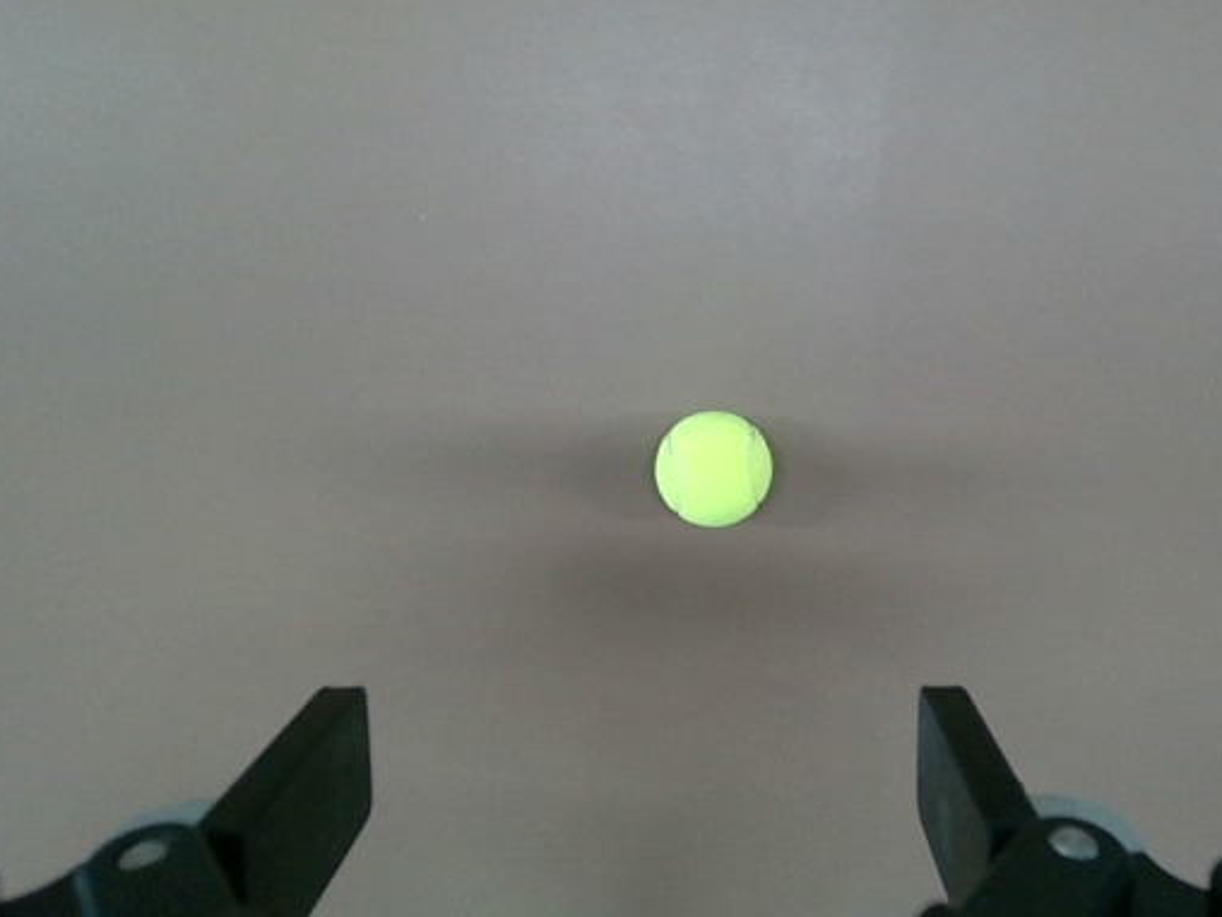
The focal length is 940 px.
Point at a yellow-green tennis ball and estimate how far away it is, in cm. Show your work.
Pixel: (715, 458)
Endpoints: (655, 469), (770, 469)
Size in the image = 770 - 655 = 115 px
Real size ≈ 6.4 cm
Depth = focal length · real size / size in the image = 940 · 6.4 / 115 = 52.3 cm
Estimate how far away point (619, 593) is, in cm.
56.9
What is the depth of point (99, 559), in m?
0.576
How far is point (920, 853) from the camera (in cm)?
58.3
